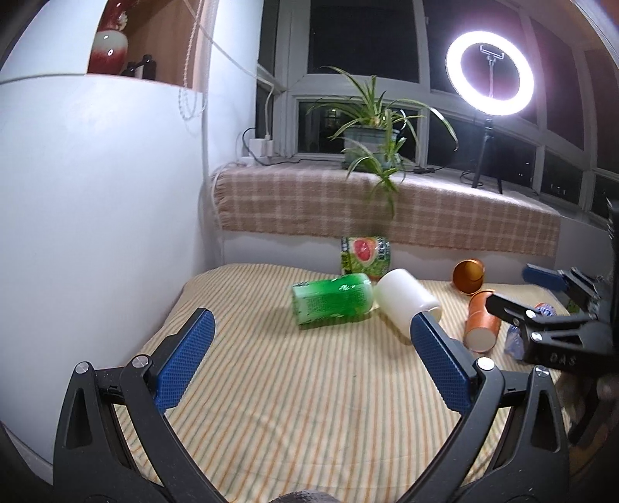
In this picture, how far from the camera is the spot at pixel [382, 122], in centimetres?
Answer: It's 51.6 centimetres away.
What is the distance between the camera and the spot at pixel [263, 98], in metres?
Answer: 0.897 metres from the camera.
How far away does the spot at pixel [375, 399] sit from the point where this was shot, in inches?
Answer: Close to 8.7 inches.
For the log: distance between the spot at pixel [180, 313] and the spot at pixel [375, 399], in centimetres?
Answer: Looks like 31.4 centimetres.
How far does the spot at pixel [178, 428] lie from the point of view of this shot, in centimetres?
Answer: About 16.2 centimetres.
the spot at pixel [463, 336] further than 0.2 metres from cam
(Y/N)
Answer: Y
